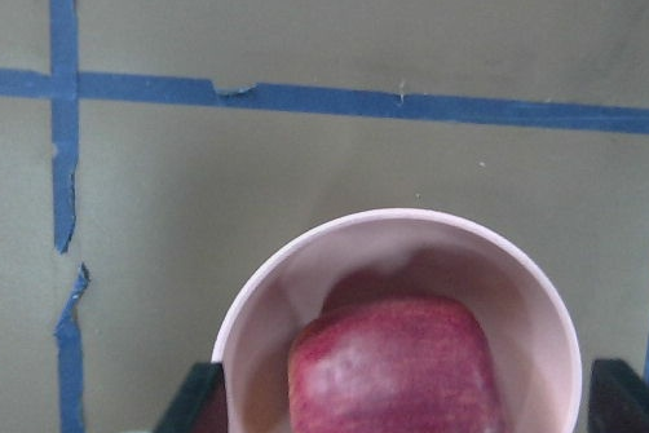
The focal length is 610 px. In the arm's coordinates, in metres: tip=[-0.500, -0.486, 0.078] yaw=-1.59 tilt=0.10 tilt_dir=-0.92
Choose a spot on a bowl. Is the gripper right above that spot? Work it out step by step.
Bowl: pixel (370, 255)
Going straight down, the gripper lands at: (392, 341)
Offset right in the picture ≈ -0.004 m
Offset up in the picture ≈ 0.021 m
Picture right, in the arm's axes = (cos(yaw), sin(yaw)) = (cos(-1.59), sin(-1.59)) = (-0.019, -1.000)
Picture up, in the arm's axes = (-sin(yaw), cos(yaw)) = (1.000, -0.019)
Move = offset right · picture right + offset up · picture up = -0.004 · (-0.019, -1.000) + 0.021 · (1.000, -0.019) = (0.021, 0.004) m
New position = tip + move = (-0.500, -0.486) + (0.021, 0.004) = (-0.479, -0.482) m
Length of the move = √(0.021² + 0.004²) = 0.021 m
Lined up (within 0.02 m)? 0.021 ≥ 0.02, so no
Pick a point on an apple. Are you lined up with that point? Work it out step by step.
Apple: pixel (398, 420)
Going straight down, the gripper lands at: (392, 341)
Offset right in the picture ≈ 0.000 m
Offset up in the picture ≈ -0.023 m
Picture right, in the arm's axes = (cos(yaw), sin(yaw)) = (cos(-1.59), sin(-1.59)) = (-0.019, -1.000)
Picture up, in the arm's axes = (-sin(yaw), cos(yaw)) = (1.000, -0.019)
Move = offset right · picture right + offset up · picture up = 0.000 · (-0.019, -1.000) + (-0.023) · (1.000, -0.019) = (-0.023, 0.000) m
New position = tip + move = (-0.500, -0.486) + (-0.023, 0.000) = (-0.523, -0.486) m
Length of the move = √((-0.023)² + 0.000²) = 0.023 m
Lined up (within 0.02 m)? 0.023 ≥ 0.02, so no
